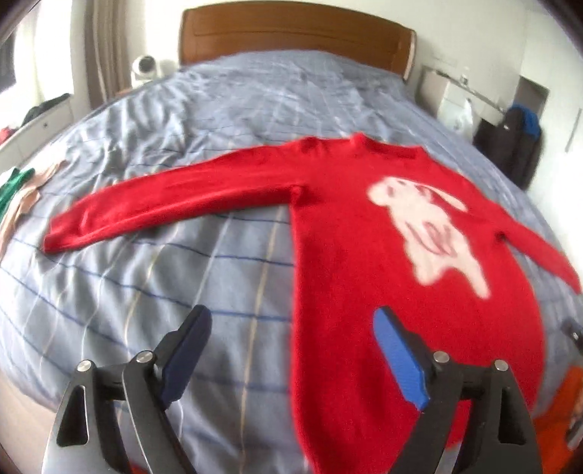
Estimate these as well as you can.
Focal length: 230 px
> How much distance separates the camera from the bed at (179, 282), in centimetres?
17.1 centimetres
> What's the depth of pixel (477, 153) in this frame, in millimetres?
506 millimetres
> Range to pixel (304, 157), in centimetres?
32.3 centimetres
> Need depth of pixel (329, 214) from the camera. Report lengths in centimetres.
24.2 centimetres
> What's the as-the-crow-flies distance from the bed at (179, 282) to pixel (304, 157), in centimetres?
23.9 centimetres
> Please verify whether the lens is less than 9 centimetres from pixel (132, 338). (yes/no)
no
